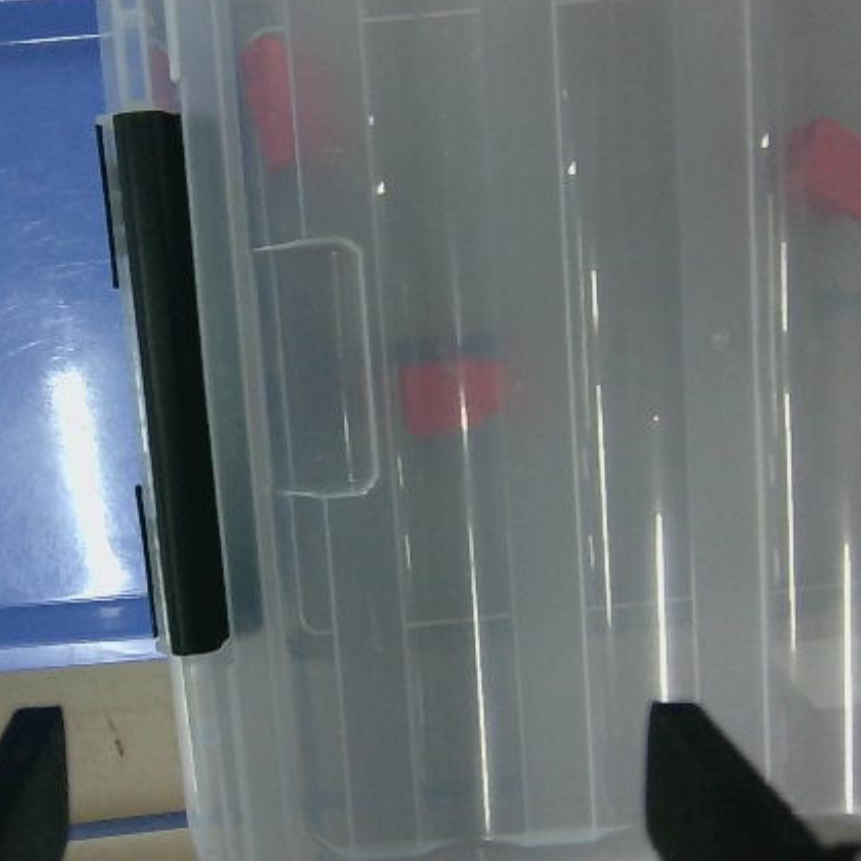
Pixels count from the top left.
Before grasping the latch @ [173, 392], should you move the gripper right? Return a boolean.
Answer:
False
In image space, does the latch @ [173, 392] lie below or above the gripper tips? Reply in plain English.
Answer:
In the image, the latch @ [173, 392] is above the gripper tips.
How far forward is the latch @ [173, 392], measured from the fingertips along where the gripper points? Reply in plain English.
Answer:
Projected onto the approach axis, the distance from the fingertips to the latch @ [173, 392] comes to 0.150 metres.
